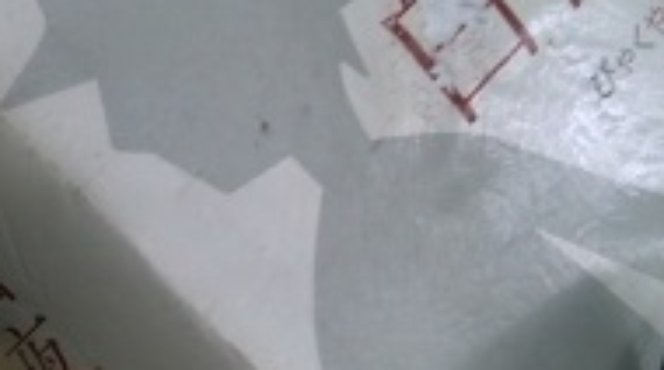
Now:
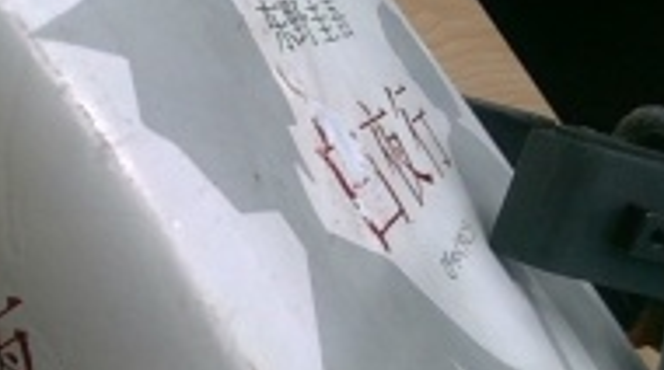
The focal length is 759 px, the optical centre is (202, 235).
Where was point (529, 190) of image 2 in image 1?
moved
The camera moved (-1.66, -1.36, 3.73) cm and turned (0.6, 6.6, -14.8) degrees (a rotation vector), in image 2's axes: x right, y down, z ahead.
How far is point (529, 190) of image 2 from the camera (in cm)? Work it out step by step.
In image 1: it moved, so can't triangulate
Depth by eye ≈ 11.8 cm
